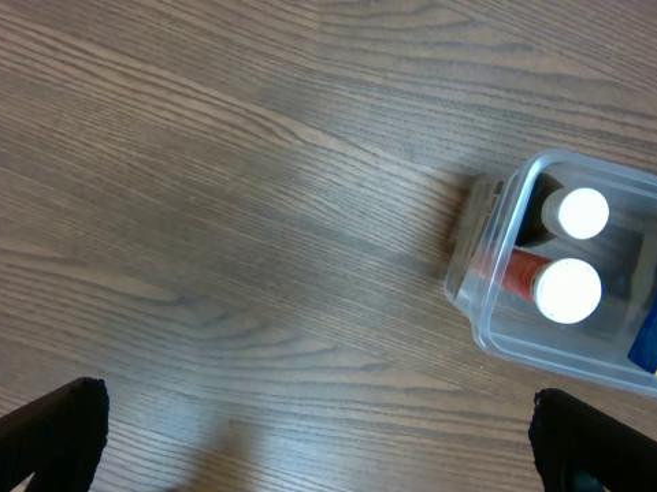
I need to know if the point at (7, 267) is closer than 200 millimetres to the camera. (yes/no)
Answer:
no
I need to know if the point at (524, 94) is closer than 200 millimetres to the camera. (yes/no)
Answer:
no
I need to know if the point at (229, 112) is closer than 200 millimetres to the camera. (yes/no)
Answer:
no
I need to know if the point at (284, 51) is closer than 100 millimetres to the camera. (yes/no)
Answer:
no
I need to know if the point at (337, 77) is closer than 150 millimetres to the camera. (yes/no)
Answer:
no
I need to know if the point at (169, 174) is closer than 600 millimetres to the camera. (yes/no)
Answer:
yes
